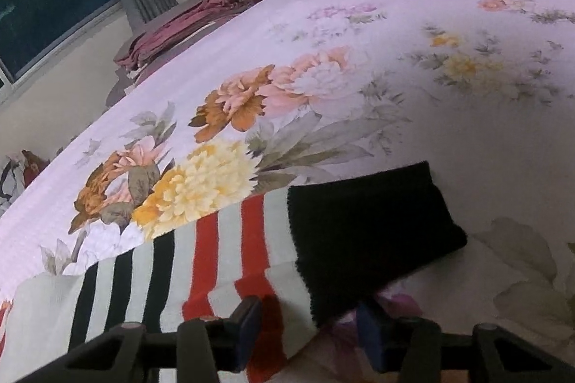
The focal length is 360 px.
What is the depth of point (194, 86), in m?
0.395
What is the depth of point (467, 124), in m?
0.202
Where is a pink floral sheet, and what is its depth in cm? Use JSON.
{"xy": [511, 110], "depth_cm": 19.6}
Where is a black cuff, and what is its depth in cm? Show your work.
Location: (366, 235)
Edge pixels: (296, 262), (436, 187)
Apparent size = sqrt((436 - 296)^2 + (262 - 187)^2) = 159 px
Physical size: about 8.0 cm
Distance = focal length * physical size / apparent size = 360 * 8.0 / 159 = 18.1 cm
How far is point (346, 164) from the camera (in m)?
0.218
